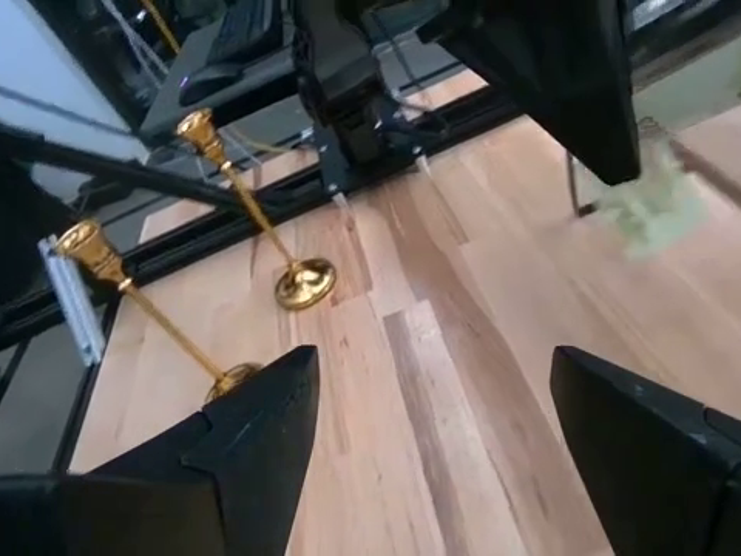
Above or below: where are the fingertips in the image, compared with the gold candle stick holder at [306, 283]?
below
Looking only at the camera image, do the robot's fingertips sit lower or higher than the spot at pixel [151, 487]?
higher
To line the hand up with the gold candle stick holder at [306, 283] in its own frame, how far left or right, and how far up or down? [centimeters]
left by 10.2 centimeters; down by 12.6 centimeters
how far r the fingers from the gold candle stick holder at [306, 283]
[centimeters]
40.5 centimeters
